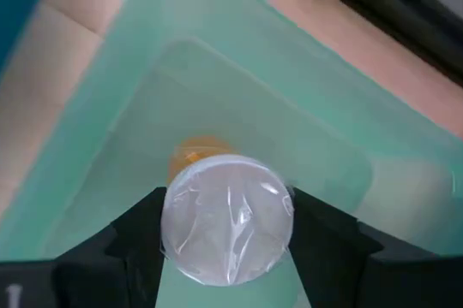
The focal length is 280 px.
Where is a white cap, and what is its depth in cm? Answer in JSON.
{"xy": [227, 216], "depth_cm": 9.0}
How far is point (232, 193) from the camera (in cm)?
9.0
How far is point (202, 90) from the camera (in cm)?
16.5
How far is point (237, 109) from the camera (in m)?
0.168
